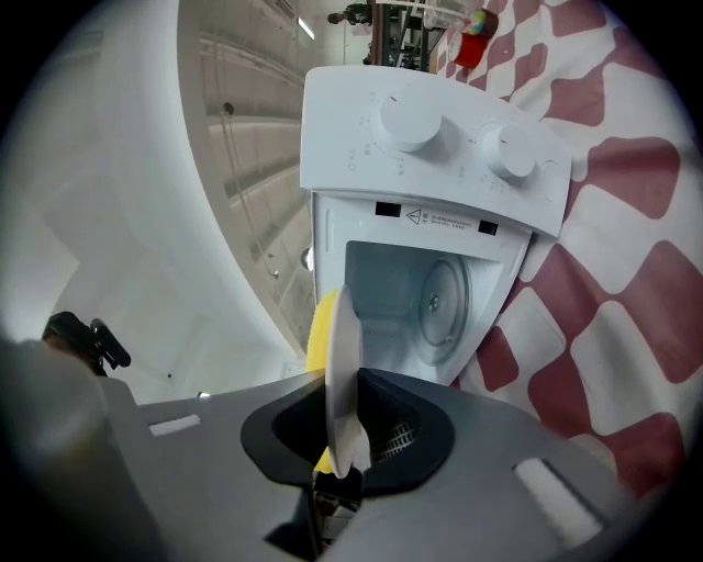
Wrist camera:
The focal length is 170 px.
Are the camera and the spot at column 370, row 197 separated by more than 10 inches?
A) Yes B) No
B)
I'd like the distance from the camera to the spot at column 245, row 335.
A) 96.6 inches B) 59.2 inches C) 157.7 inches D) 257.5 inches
A)
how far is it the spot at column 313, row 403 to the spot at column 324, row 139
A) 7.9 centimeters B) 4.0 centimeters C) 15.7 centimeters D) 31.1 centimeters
C)
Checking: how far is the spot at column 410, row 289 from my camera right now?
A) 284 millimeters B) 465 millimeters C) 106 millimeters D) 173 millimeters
B)
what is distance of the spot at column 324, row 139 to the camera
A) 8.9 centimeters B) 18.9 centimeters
A)
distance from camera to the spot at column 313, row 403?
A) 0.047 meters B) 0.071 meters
B)
